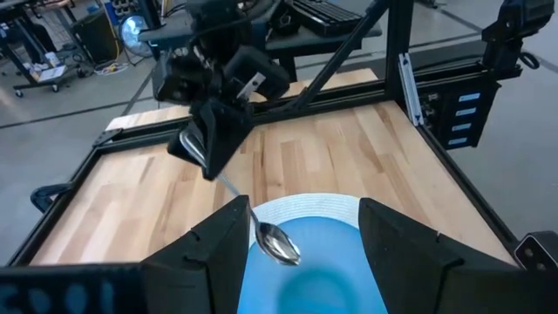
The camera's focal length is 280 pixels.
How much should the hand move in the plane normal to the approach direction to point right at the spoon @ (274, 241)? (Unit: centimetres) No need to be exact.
left 2 centimetres, down 11 centimetres

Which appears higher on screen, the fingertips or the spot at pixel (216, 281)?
the fingertips

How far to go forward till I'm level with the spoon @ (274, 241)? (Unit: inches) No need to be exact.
5 inches

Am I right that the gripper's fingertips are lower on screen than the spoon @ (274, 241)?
no

